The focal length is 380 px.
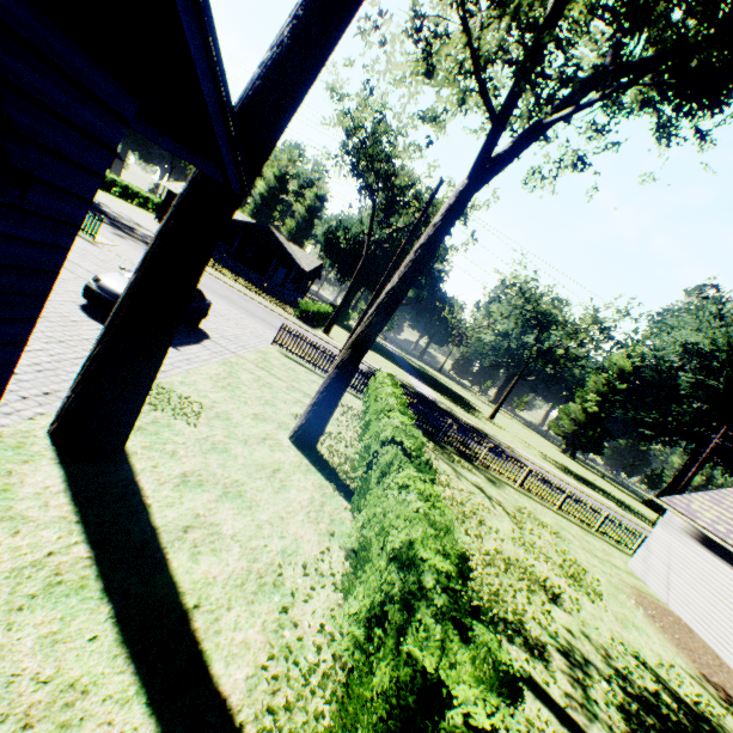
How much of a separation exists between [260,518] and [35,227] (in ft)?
17.0

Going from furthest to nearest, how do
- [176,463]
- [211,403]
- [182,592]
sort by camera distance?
[211,403], [176,463], [182,592]

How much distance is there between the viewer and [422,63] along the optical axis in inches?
324

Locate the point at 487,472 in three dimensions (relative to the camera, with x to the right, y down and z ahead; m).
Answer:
(6.24, 5.53, 19.79)

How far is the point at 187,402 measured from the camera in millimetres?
8964

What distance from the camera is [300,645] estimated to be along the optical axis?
4.75 meters

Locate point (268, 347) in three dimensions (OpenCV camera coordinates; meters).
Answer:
(-4.83, -0.92, 18.77)

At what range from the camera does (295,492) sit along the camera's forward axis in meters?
7.96

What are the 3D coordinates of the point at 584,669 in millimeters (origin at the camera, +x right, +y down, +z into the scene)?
(4428, 6173, 7752)

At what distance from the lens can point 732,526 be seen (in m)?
15.3

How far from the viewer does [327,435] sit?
463 inches

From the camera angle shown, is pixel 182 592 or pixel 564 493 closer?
pixel 182 592

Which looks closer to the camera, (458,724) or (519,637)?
(458,724)

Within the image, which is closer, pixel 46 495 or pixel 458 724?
pixel 458 724

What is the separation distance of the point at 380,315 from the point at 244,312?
53.6 ft

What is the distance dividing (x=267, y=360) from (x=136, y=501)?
36.8 ft

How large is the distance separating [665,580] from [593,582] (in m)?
5.91

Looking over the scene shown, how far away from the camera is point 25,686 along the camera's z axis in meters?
3.06

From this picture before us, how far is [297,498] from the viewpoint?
7776 millimetres

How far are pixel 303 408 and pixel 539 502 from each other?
570 inches

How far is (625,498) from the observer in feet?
183

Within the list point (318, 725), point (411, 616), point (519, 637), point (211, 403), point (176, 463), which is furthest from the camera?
point (211, 403)

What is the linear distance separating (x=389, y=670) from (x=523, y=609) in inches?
248
